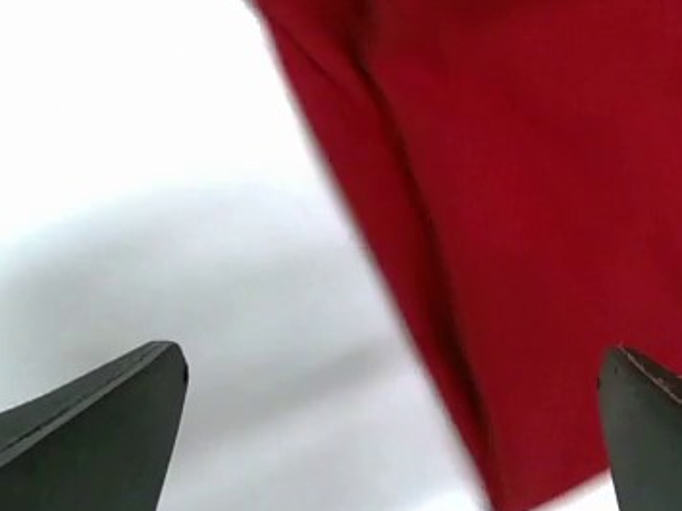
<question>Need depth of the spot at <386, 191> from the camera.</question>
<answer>The estimated depth of the spot at <386, 191> from the camera is 220 millimetres.</answer>
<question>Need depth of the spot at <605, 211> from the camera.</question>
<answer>The estimated depth of the spot at <605, 211> from the camera is 228 millimetres.</answer>
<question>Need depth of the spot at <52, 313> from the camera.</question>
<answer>The estimated depth of the spot at <52, 313> from the camera is 219 millimetres.</answer>
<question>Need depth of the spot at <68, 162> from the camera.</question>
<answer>The estimated depth of the spot at <68, 162> from the camera is 210 millimetres.</answer>
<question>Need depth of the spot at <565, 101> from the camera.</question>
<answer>The estimated depth of the spot at <565, 101> from the camera is 217 millimetres.</answer>
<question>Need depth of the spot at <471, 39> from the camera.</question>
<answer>The estimated depth of the spot at <471, 39> from the camera is 206 millimetres.</answer>
